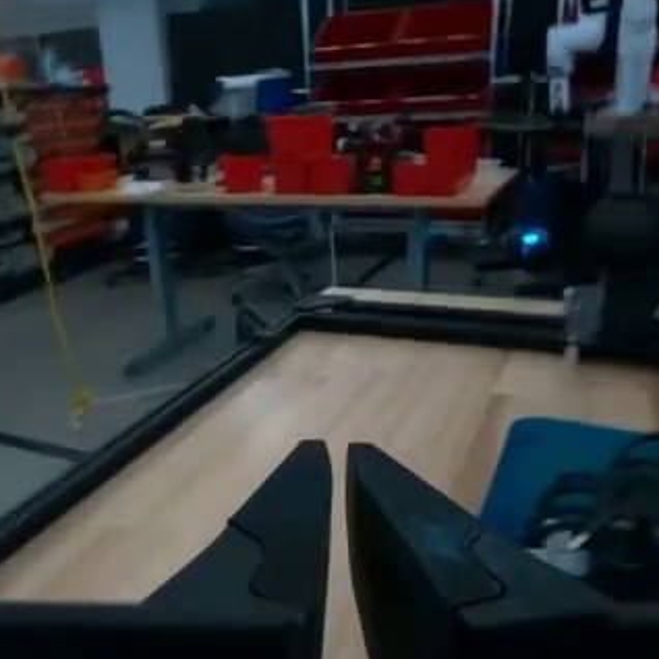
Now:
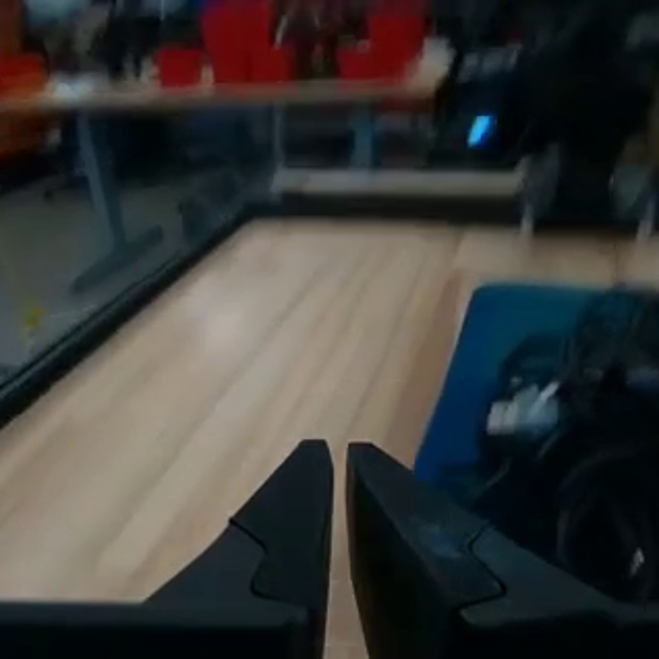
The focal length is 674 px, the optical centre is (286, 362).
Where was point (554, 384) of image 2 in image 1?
[584, 534]
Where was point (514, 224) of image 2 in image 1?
[558, 353]
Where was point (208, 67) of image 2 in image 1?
[270, 175]
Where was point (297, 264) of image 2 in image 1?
[343, 379]
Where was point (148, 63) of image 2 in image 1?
[214, 168]
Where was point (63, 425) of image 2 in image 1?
[109, 529]
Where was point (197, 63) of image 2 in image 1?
[261, 171]
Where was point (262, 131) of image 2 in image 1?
[319, 229]
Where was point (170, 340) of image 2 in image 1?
[217, 450]
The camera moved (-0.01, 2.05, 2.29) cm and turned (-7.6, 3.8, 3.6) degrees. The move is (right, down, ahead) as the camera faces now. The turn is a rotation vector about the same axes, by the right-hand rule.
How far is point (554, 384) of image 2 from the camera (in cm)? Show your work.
Same point in image 1: (584, 534)
Lens distortion: small
Without the rotation = (584, 534) rotated by (7.6, -3.8, -3.6) degrees = (533, 422)
Parallax in y = 422 - 384 = 38 px
Pixels from centre = 422 - 362 = 60 px
Depth = (focal length * move down - pixels from centre * move ahead) / parallax = (674 * 2.05 - 60 * 2.29) / 38 = (1381.7 - 137.4) / 38 = 1244.3 / 38 = 32.7 cm
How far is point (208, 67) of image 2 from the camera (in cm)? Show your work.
Same point in image 1: (270, 175)
Lens distortion: small
Without the rotation = (270, 175) rotated by (7.6, -3.8, -3.6) degrees = (208, 76)
Parallax in y = 76 - 67 = 9 px, too small to triangulate
Estimated depth ≈ 242.9 cm
